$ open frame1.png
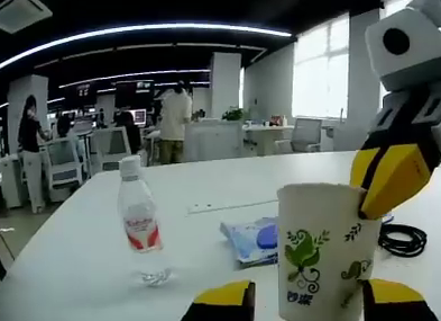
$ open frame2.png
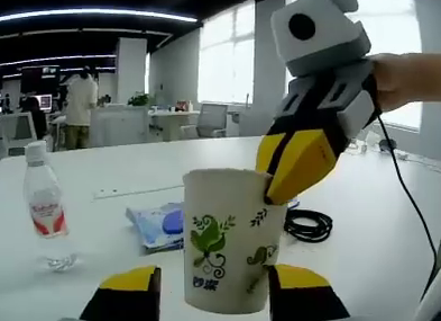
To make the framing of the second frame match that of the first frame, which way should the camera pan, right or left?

left

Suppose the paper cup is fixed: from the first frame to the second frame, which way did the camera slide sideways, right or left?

right

